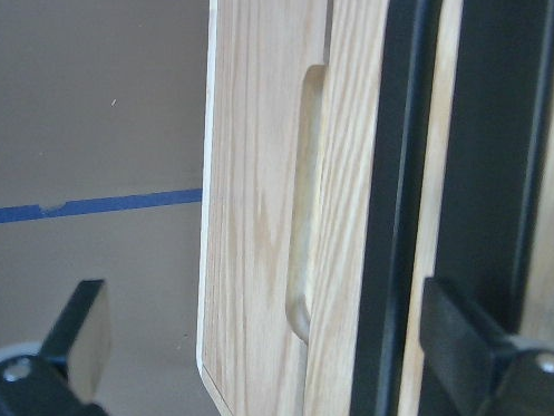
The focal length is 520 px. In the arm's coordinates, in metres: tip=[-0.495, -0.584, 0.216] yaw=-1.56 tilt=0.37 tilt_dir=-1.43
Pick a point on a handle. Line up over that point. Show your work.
Handle: pixel (308, 181)
Where the gripper would land: (137, 178)
Error right in the image ≈ 0.050 m
Error up in the image ≈ 0.020 m
Image right, in the arm's axes = (cos(yaw), sin(yaw)) = (cos(-1.56), sin(-1.56)) = (0.011, -1.000)
Image up, in the arm's axes = (-sin(yaw), cos(yaw)) = (1.000, 0.011)
Move = error right × image right + error up × image up = 0.050 × (0.011, -1.000) + 0.020 × (1.000, 0.011) = (0.021, -0.050) m
New position = tip + move = (-0.495, -0.584) + (0.021, -0.050) = (-0.474, -0.634) m
Distance to move = √(0.021² + (-0.050)²) = 0.054 m
Lined up already (within 0.02 m)? 0.054 ≥ 0.02, so no
